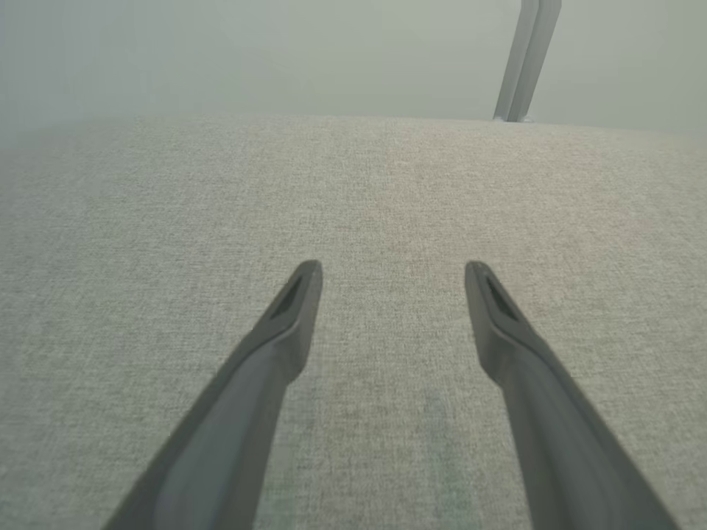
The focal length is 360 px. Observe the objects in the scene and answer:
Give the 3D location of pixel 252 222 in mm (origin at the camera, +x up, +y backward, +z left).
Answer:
(23, -200, 54)

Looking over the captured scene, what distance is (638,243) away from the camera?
0.189 metres

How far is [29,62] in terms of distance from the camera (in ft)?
1.735

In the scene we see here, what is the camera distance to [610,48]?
1.920 feet

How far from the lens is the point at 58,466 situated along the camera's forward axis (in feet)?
0.392

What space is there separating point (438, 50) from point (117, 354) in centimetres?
62.5

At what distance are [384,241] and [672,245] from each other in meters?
0.166

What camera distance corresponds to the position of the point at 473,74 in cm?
60.8

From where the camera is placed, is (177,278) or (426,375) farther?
(177,278)

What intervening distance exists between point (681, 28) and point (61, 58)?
1.025m

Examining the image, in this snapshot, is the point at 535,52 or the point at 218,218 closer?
the point at 218,218

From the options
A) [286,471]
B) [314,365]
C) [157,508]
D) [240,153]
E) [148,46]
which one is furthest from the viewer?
[148,46]

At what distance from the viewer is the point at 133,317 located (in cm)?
15.8

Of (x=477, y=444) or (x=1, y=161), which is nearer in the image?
(x=477, y=444)

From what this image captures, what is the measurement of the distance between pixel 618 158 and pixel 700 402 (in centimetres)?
20.4

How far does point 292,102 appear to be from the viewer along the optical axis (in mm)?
619

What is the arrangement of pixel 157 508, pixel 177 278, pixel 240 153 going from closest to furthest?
pixel 157 508 < pixel 177 278 < pixel 240 153

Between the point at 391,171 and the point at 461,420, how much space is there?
0.163m

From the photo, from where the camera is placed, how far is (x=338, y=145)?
26.5 cm

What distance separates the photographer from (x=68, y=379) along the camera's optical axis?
13.9 cm

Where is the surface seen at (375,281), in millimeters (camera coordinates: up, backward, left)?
(-8, -171, -11)

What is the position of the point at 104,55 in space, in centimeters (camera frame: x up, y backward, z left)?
(31.0, -53.6, 36.9)

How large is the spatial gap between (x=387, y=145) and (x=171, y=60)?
47.2 centimetres
